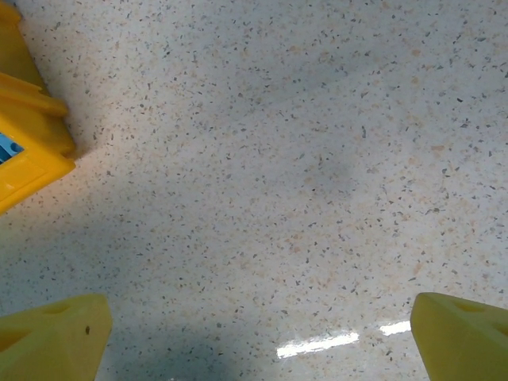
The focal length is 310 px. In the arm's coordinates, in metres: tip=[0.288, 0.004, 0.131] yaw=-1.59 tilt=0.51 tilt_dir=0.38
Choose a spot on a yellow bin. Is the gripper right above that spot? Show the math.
Yellow bin: at (28, 151)
Spot straight below the gripper: (297, 244)
Offset right in the picture ≈ -0.169 m
Offset up in the picture ≈ 0.065 m
Picture right, in the arm's axes = (cos(yaw), sin(yaw)) = (cos(-1.59), sin(-1.59)) = (-0.019, -1.000)
Picture up, in the arm's axes = (-sin(yaw), cos(yaw)) = (1.000, -0.019)
Move = offset right × picture right + offset up × picture up = -0.169 × (-0.019, -1.000) + 0.065 × (1.000, -0.019) = (0.068, 0.168) m
New position = tip + move = (0.288, 0.004) + (0.068, 0.168) = (0.356, 0.172) m
Distance to move = √(0.068² + 0.168²) = 0.181 m
Lined up (within 0.02 m)? 0.181 ≥ 0.02, so no
